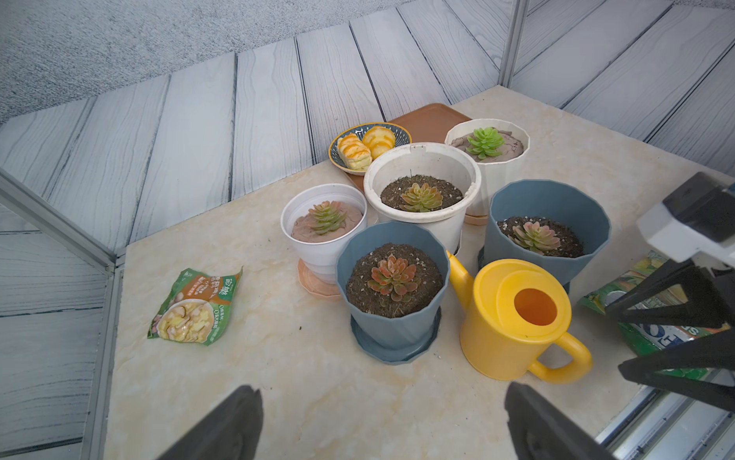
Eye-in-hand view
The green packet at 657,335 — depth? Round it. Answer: 31 cm
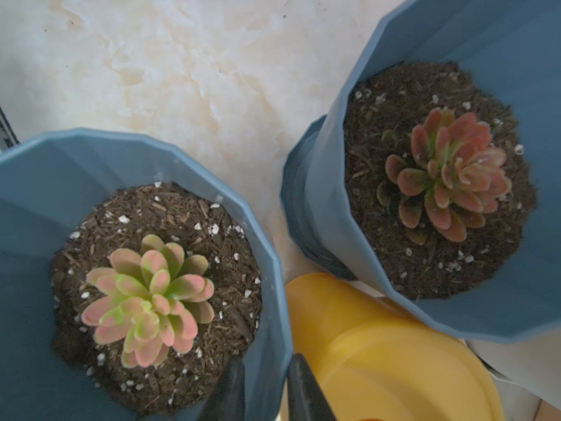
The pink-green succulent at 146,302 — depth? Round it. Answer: 11 cm
